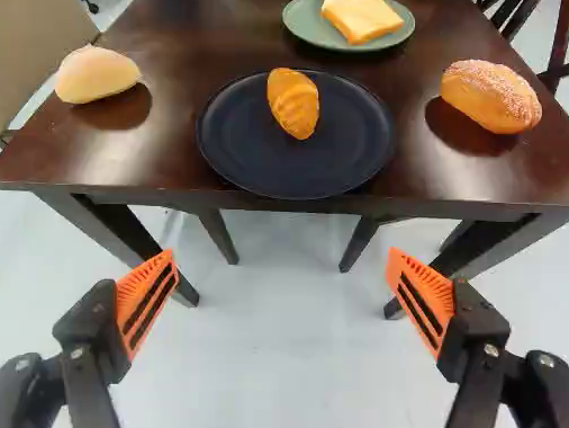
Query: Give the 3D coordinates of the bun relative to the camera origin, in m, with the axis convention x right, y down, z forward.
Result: (0.262, -0.145, 0.343)
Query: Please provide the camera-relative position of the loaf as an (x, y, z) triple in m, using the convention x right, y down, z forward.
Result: (0.013, -0.137, 0.337)
